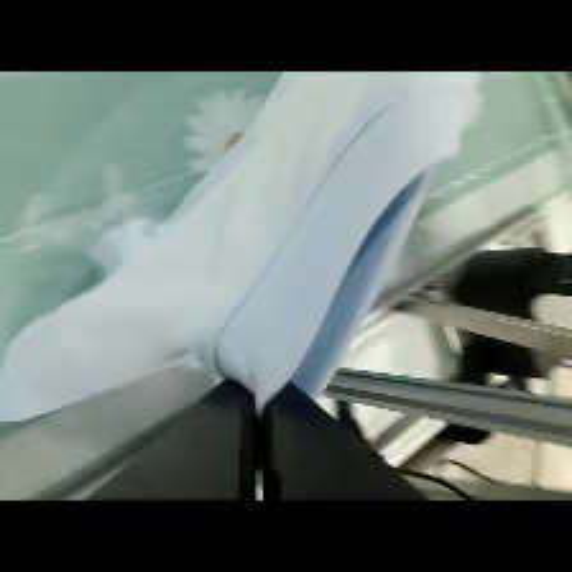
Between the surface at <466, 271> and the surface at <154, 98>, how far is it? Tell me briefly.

Looks like 0.384m.

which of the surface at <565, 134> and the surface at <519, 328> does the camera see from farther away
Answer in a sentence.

The surface at <565, 134> is the more distant one.

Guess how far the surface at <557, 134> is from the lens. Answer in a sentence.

The camera is 0.846m from the surface at <557, 134>.

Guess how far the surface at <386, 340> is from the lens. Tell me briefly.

Estimated at 0.638m.

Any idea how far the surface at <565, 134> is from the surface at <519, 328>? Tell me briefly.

Straight line: 0.435m.

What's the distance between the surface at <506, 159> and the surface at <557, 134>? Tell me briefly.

Best guess: 0.126m.

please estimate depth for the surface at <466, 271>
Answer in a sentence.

It's about 0.683m away.

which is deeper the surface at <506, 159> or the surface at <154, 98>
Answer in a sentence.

The surface at <506, 159> is the farther one.

